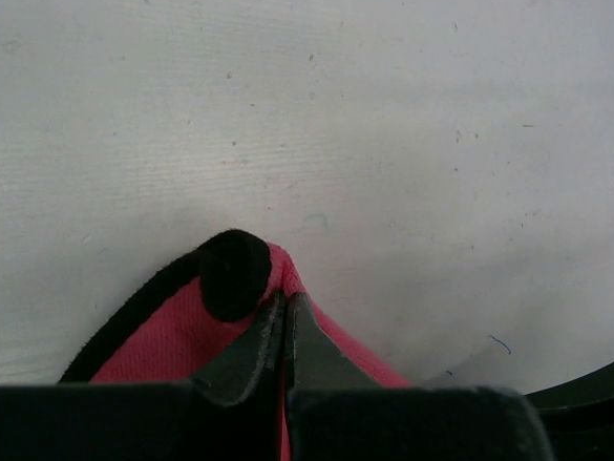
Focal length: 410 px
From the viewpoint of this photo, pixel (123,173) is 7 inches away.
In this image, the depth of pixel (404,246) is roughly 9 inches.
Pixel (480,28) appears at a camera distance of 10 inches.
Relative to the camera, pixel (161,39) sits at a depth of 7 inches.
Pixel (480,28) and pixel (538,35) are 2 inches apart.
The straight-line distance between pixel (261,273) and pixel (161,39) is 4 inches.
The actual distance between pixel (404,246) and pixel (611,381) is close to 4 inches.
